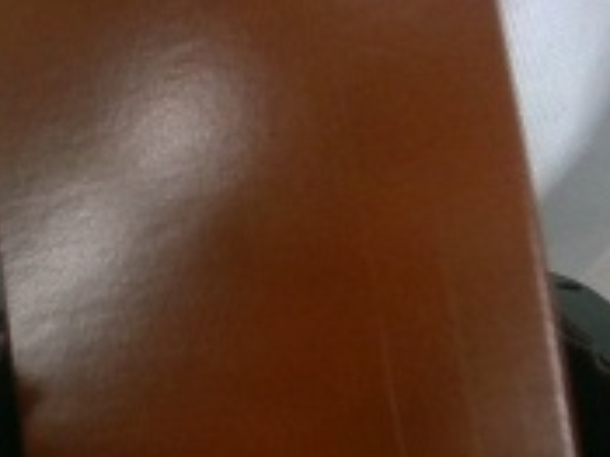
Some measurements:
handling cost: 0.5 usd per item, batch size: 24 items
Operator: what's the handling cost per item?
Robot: the handling cost is 0.5 usd per item.
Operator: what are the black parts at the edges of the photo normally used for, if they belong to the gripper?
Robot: gripper parts like those are normally used for grabbing and holding things.
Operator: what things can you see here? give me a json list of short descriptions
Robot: ["glossy brown flat-sided object", "black parts at the left and right edges", "pale grey-white background"]
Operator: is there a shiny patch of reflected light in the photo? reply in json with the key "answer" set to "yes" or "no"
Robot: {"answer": "yes"}
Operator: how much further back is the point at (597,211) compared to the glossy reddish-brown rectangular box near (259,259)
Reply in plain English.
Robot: The distance from the camera to the point at (597,211) minus the distance to the glossy reddish-brown rectangular box near (259,259) comes out to 64 mm.
